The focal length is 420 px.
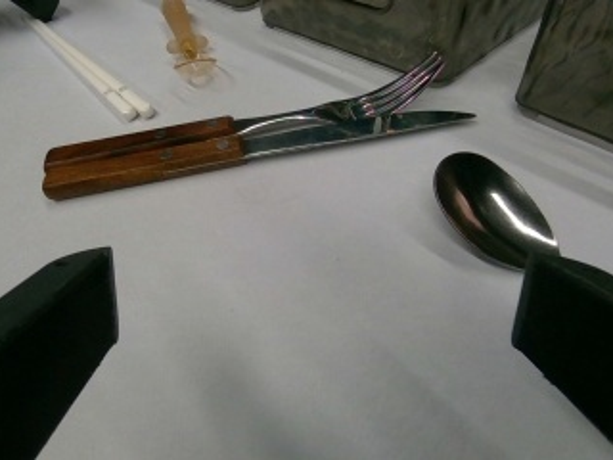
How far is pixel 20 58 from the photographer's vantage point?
0.30 metres

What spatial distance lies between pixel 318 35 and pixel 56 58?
200 mm

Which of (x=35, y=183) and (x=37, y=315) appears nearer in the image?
(x=37, y=315)

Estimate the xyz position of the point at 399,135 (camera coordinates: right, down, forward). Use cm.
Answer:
(4.3, -4.4, 19.9)

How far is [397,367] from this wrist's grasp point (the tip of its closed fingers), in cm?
4.7

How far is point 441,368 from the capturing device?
4.99 inches

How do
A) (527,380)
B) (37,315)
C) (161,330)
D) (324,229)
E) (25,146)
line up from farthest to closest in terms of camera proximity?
1. (25,146)
2. (324,229)
3. (161,330)
4. (527,380)
5. (37,315)

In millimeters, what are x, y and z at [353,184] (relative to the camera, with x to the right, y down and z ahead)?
(20, -19, 180)

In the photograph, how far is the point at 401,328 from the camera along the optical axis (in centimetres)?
13.6

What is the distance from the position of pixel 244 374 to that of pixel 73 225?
0.363 ft

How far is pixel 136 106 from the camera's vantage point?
0.779 ft

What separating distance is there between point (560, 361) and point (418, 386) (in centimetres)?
5.0

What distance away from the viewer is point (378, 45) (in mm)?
233

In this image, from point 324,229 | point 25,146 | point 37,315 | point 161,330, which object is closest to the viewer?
point 37,315

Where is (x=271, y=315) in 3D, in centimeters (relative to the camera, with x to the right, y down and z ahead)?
(-1.2, 2.9, 14.3)

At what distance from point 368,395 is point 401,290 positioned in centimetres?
3.8

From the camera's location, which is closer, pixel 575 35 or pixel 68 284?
pixel 68 284

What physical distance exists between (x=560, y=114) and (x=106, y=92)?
0.25m

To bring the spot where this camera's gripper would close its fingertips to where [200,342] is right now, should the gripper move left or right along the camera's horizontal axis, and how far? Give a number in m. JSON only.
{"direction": "left", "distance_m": 0.035}

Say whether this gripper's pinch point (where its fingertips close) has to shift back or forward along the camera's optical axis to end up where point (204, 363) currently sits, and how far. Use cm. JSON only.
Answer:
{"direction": "forward", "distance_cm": 2.1}

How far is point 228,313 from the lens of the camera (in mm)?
145

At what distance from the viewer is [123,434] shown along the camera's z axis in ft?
0.40

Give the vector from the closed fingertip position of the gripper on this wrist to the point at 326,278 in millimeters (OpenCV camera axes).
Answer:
(8, 11, 38)

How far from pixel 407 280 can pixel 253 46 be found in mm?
197

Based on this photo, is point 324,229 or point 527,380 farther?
point 324,229

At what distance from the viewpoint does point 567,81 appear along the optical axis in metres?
0.18

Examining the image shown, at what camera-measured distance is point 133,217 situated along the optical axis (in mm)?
180
